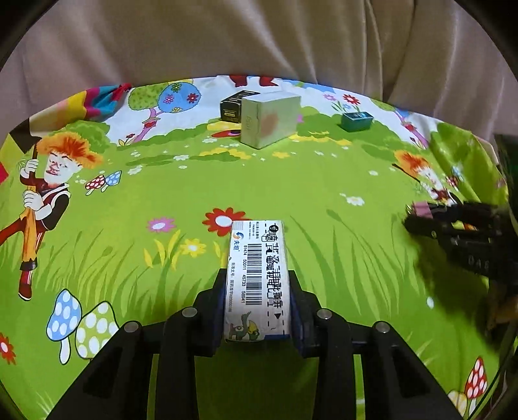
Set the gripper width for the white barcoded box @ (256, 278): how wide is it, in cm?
around 3.4 centimeters
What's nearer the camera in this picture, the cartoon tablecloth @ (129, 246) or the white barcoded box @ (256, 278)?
the white barcoded box
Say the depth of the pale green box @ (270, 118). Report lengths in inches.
around 8.6 inches
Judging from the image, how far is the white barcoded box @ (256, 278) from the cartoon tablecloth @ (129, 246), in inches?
around 4.4 inches
